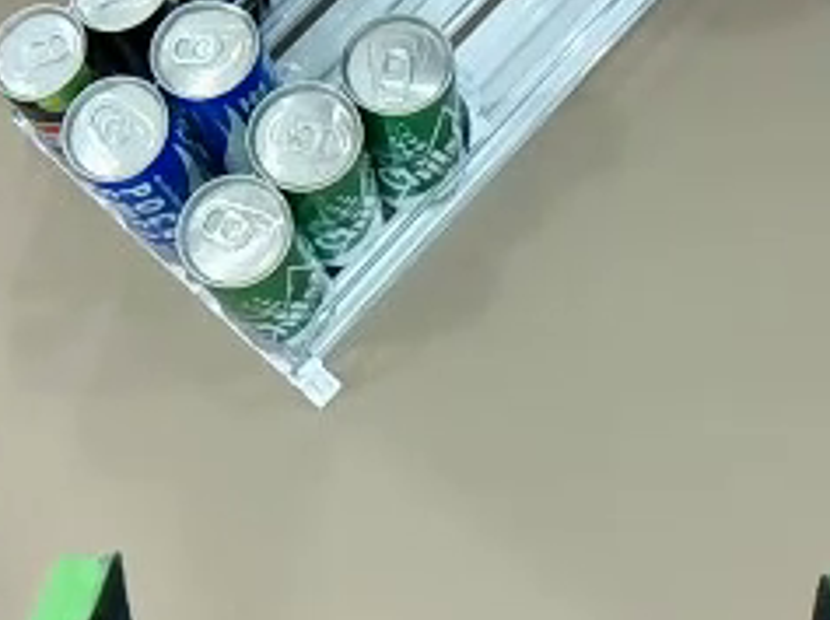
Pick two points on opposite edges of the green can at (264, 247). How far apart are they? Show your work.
Actual size ≈ 4.7 cm
Opposite edges: (216, 296), (293, 219)
Apparent size = √((293 − 216)² + (296 − 219)²) = 109 px
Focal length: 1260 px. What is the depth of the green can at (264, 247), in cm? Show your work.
Depth = focal length × actual size / apparent size = 1260 × 4.7 / 109 = 54.3 cm
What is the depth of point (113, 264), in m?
0.690
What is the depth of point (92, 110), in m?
0.563
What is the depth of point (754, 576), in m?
0.615
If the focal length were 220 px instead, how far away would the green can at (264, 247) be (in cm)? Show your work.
Depth = focal length × actual size / apparent size = 220 × 4.7 / 109 = 9.5 cm
